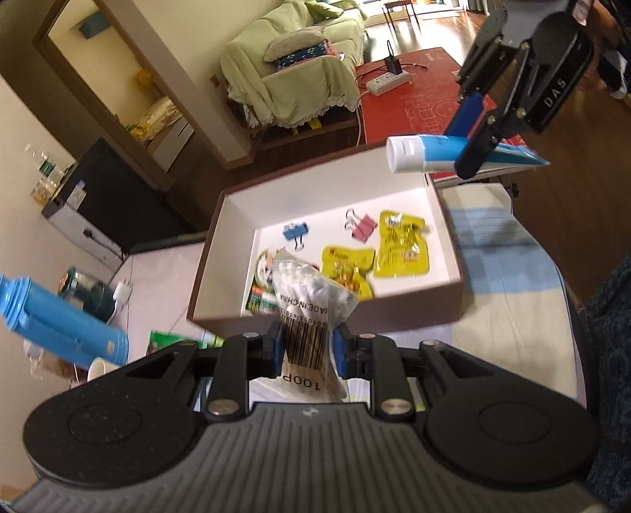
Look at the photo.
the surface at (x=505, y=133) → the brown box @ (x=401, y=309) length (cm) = 20.5
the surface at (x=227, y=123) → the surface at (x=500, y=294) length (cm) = 209.8
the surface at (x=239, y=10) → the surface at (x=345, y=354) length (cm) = 300.9
